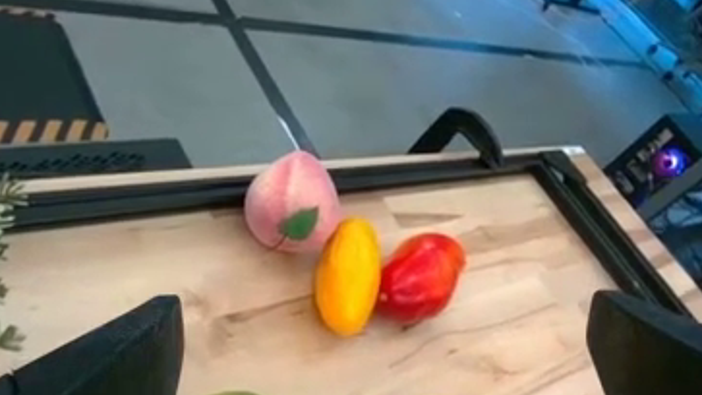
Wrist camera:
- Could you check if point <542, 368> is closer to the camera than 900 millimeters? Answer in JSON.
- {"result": true}
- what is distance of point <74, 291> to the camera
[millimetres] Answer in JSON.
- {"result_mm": 416}
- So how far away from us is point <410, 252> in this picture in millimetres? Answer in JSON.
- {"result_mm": 556}
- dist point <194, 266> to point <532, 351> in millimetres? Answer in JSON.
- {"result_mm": 350}
